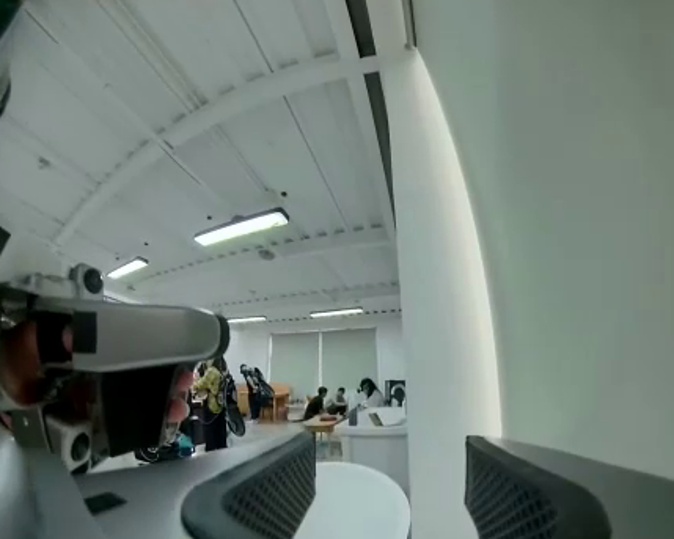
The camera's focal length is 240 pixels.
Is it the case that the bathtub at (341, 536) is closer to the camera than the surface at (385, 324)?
Yep.
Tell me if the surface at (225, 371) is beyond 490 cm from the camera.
Nope.
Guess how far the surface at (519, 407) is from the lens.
I'd say 22.1 cm.
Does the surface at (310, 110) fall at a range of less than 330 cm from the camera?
Yep.
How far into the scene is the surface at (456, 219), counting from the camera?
About 48.2 cm from the camera.
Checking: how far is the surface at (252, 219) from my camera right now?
It's about 227.8 cm away.
